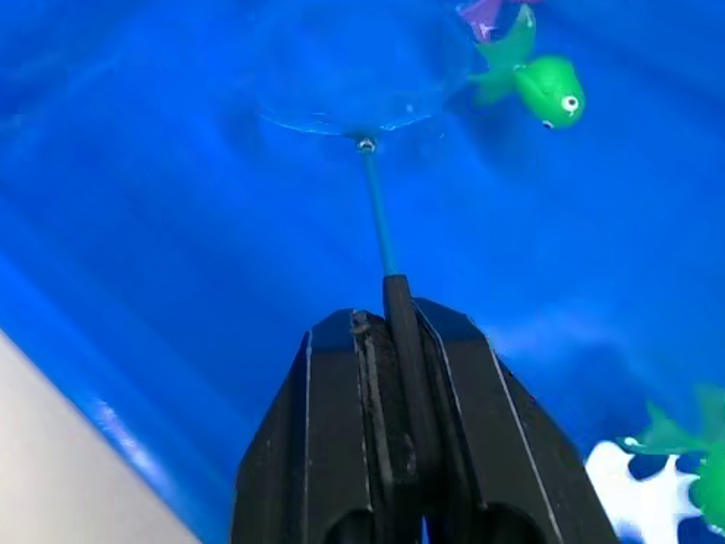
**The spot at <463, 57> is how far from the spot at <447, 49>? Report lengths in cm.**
0.6 centimeters

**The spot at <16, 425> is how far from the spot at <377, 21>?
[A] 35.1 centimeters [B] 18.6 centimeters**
B

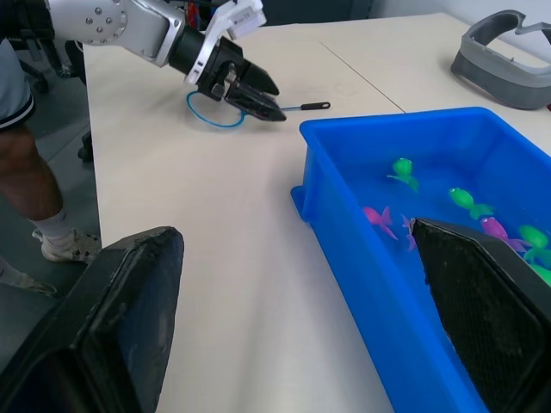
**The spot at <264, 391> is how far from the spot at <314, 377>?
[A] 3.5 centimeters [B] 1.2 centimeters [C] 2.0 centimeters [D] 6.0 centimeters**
A

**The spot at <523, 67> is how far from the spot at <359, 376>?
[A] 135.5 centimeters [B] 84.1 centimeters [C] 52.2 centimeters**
C

